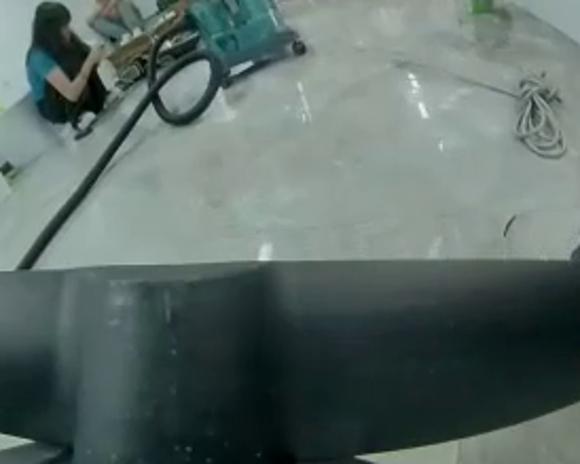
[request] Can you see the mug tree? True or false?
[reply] false
[request] Locate the black T-shaped nozzle and estimate the distance from the camera (centimetres).
[reply] <231, 346>, 6.7 cm
